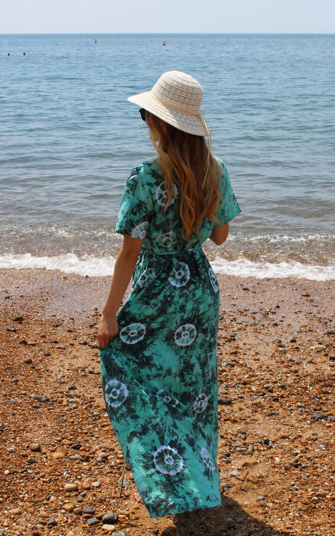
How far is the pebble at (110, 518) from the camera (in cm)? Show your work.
Edges: (101, 518), (117, 518)
Real size ≈ 8.2 cm
Apparent size = 117 − 101 = 16 px
Focal length ≈ 500 px
Depth = focal length × real size ÷ apparent size = 500 × 8.2 ÷ 16 = 256.2 cm
